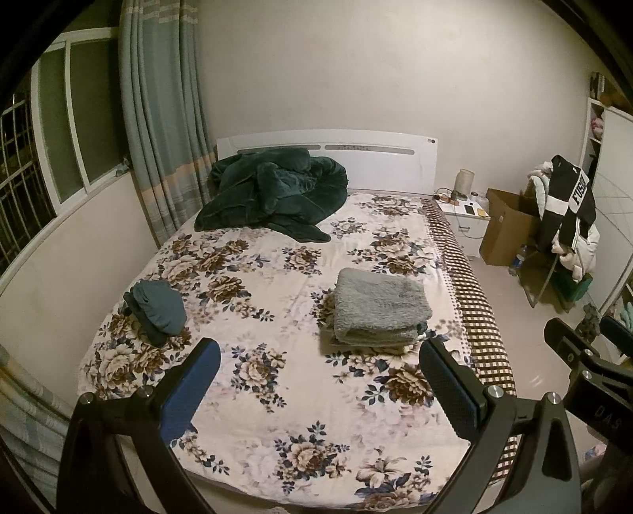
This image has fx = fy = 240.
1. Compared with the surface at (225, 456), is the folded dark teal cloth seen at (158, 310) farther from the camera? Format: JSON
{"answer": true}
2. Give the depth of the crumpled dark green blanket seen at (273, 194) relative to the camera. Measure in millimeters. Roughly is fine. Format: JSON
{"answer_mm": 1205}
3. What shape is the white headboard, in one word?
Rectangular
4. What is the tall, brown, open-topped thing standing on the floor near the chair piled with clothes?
A cardboard box
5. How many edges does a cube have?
Twelve edges
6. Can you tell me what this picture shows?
A bedroom seen from above a gripper's two dark jaws, with a flower-patterned bed holding a few fabric items, a curtained window on the left, and a nightstand and clothes-covered chair on the right.
